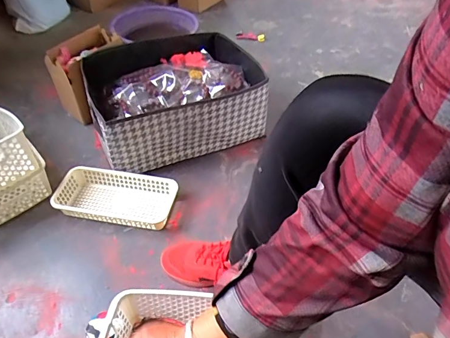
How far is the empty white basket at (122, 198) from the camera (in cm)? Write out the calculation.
Opposite edges: (57, 188), (172, 206)
Real size ≈ 27.0 cm
Size in the image = √((172 − 57)² + (206 − 188)²) = 116 px
Focal length ≈ 370 px
Depth = focal length × real size ÷ size in the image = 370 × 27.0 ÷ 116 = 86.1 cm
